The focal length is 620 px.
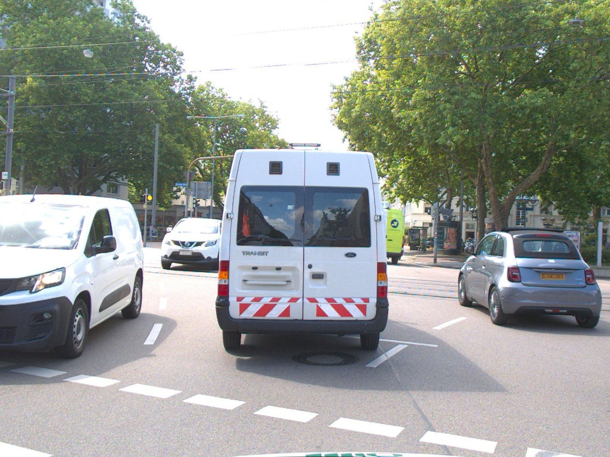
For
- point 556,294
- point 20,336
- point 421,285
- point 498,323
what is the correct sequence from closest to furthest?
point 20,336 → point 556,294 → point 498,323 → point 421,285

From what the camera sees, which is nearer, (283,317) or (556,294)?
(283,317)

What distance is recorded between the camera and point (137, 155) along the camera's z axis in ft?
170

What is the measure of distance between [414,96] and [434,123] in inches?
106

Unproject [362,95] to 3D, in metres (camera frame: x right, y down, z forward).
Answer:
(3.31, -7.28, 35.28)

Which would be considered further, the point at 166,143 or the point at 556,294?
the point at 166,143

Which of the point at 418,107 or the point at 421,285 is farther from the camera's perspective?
the point at 418,107

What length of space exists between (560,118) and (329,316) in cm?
2891

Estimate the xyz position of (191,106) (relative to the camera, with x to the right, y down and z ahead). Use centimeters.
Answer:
(-1033, -1055, 5615)

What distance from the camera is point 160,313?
34.1 ft

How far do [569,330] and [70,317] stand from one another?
719 cm

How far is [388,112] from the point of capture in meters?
38.5

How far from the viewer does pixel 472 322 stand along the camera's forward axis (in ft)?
32.8

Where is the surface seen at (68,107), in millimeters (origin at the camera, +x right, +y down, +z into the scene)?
(-18489, -8999, 48620)

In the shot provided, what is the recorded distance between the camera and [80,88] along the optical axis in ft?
158

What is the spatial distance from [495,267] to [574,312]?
1328 mm

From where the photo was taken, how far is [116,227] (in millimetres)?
8774

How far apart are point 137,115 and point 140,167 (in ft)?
13.5

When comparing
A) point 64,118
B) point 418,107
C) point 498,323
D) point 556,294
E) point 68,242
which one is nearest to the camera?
point 68,242

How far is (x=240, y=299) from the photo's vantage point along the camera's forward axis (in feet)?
21.7

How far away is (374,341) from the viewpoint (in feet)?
23.8

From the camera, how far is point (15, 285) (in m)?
6.47

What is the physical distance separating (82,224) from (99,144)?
47.1 metres
